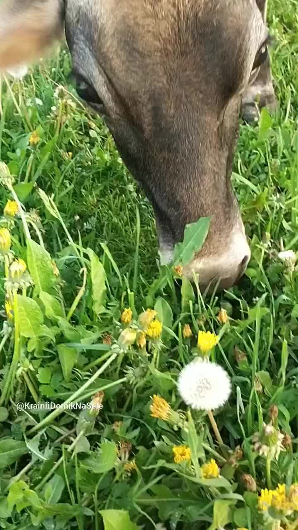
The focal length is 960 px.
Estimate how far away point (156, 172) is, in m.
0.90
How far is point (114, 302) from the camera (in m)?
0.92
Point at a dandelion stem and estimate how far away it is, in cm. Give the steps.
Pixel: (72, 397)
Endpoints: (27, 433), (116, 355)
Size in pixels = √((116 − 27)² + (433 − 355)²) = 118 px
Physical size ≈ 10.0 cm
Distance = focal length × physical size / size in pixels = 960 × 10.0 / 118 = 81.4 cm
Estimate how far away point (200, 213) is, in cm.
89.7
